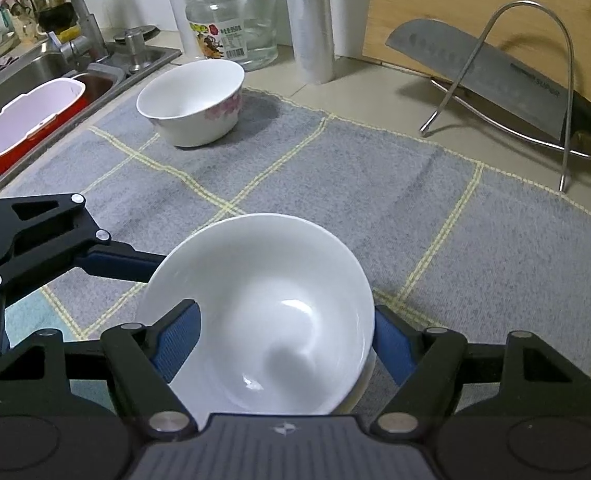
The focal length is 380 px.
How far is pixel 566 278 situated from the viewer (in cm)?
23.3

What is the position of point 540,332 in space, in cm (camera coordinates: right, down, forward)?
(16.0, 6.2, 21.3)

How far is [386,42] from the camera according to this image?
324 mm

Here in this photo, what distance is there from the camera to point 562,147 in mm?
262

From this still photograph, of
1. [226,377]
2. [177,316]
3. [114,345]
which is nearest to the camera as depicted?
[114,345]

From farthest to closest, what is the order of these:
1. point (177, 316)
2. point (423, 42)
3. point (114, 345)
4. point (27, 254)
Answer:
point (423, 42), point (27, 254), point (177, 316), point (114, 345)

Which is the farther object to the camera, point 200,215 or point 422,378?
point 200,215

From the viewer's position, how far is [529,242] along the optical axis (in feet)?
0.842

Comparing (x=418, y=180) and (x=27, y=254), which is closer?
(x=27, y=254)

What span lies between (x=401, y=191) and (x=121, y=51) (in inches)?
23.15

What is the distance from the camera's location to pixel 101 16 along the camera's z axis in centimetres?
71.6

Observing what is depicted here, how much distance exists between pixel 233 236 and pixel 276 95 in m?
0.280

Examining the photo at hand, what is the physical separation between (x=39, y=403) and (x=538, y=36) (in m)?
0.360

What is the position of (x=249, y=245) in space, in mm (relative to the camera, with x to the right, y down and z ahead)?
(-21, 3, 180)

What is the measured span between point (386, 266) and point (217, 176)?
170 mm

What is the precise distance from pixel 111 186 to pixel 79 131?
15.6cm

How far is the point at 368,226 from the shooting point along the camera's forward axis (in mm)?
285

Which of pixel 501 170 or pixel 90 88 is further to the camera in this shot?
pixel 90 88

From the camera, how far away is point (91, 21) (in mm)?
553

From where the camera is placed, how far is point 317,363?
169 mm

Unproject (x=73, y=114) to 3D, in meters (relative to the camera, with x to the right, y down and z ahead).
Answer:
(-0.321, -0.179, 0.476)

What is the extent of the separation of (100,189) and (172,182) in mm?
82

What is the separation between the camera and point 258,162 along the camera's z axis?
344mm
